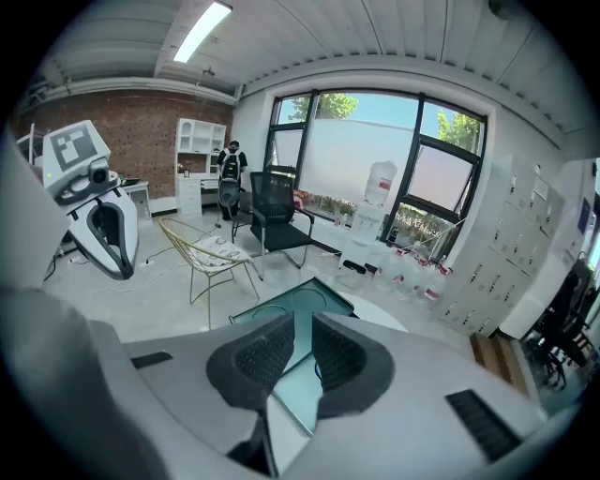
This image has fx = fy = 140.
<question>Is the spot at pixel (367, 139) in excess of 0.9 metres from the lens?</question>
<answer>Yes.</answer>
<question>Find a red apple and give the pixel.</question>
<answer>Red apple not found.</answer>
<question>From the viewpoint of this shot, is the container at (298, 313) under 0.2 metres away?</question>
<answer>No.</answer>
